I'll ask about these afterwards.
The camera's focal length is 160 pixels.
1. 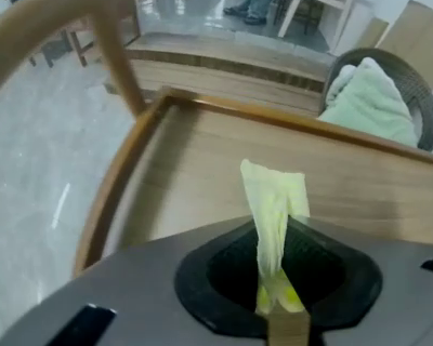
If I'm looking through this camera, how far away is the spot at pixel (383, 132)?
12.4 inches
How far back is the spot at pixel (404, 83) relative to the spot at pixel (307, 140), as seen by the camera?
6.8 inches
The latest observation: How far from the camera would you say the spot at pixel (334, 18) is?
31.3 inches
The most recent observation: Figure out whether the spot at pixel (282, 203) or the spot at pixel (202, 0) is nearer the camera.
the spot at pixel (282, 203)
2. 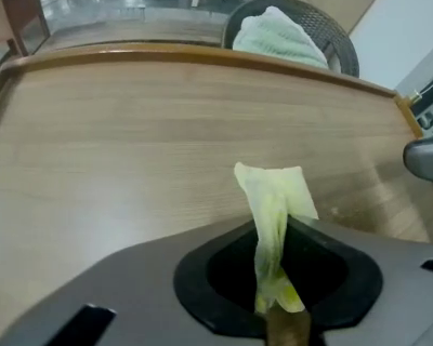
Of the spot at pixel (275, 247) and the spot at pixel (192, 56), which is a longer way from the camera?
the spot at pixel (192, 56)
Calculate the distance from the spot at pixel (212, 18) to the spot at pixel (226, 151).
57.7 inches
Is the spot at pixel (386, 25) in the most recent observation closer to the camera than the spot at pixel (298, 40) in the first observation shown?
yes
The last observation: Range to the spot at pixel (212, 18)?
38.3 inches
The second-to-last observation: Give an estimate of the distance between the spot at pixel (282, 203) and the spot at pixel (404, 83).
33.6 inches
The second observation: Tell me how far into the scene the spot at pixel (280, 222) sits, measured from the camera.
3.9 inches
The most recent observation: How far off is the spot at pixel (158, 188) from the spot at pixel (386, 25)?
32.5 inches
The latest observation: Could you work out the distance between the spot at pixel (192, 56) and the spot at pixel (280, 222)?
6.4 inches
